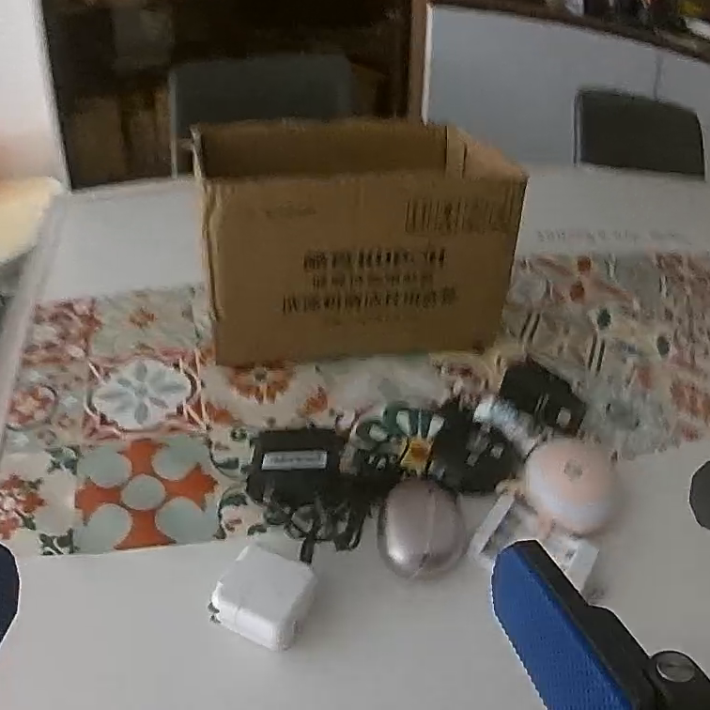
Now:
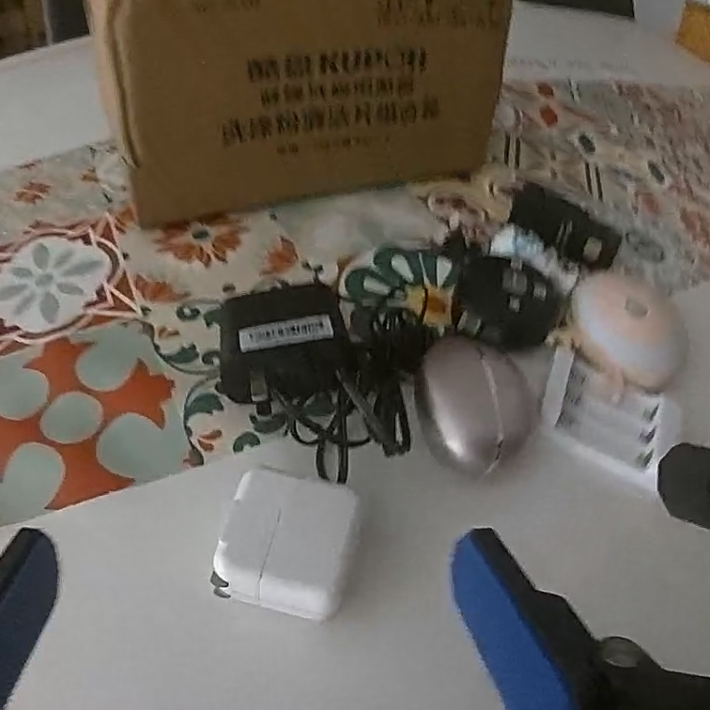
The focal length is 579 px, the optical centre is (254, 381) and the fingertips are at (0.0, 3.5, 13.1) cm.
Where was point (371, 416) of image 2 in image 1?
[332, 523]
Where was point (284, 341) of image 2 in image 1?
[291, 466]
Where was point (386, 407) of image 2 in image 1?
[355, 521]
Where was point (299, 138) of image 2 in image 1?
[340, 313]
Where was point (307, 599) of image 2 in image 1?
[266, 632]
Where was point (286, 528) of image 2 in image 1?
[262, 583]
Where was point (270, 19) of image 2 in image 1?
[321, 225]
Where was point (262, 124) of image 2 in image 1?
[313, 301]
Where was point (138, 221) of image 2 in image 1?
[216, 359]
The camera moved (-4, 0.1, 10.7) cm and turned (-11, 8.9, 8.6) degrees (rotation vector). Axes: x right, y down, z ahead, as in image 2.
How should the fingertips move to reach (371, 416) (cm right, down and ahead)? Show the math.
Match in image 1: (332, 523)
Lens distortion: small
With the camera's turn undone = (332, 523) rotated by (11, -8.9, -8.6) degrees = (252, 402)
Shift in x = 252 − 371 = -119 px
Pixels from centre = 252 − 254 = -2 px
Depth = (focal length × move right − pixels from centre × move ahead) / shift = (579 × (-4) − (-2) × 10.7) / (-119) = (-2316 − (-21.4)) / (-119) = -2294.6 / (-119) = 19.3 cm
Right of the camera = (x − centre x) × depth / focal length = (371 − 254) × 19.3 / 579 = 3.9 cm
Down from the camera = (y − centre y) × depth / focal length = (416 − 381) × 19.3 / 579 = 1.2 cm
Offset = (right, down, depth) − fingertips = (3.9, 1.2, 19.3) − (0.0, 3.5, 13.1) = (3.9, -2.3, 6.2) cm
Between the fingers? no
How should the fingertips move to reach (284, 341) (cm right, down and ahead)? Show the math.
Match in image 1: (291, 466)
Lens distortion: small
With the camera's turn undone = (291, 466) rotated by (11, -8.9, -8.6) degrees = (205, 355)
Shift in x = 205 − 284 = -79 px
Pixels from centre = 205 − 254 = -49 px
Depth = (focal length × move right − pixels from centre × move ahead) / shift = (579 × (-4) − (-49) × 10.7) / (-79) = (-2316 − (-524.3)) / (-79) = -1791.7 / (-79) = 22.7 cm
Right of the camera = (x − centre x) × depth / focal length = (284 − 254) × 22.7 / 579 = 1.2 cm
Down from the camera = (y − centre y) × depth / focal length = (341 − 381) × 22.7 / 579 = -1.6 cm
Offset = (right, down, depth) − fingertips = (1.2, -1.6, 22.7) − (0.0, 3.5, 13.1) = (1.2, -5.1, 9.6) cm
Between the fingers? no
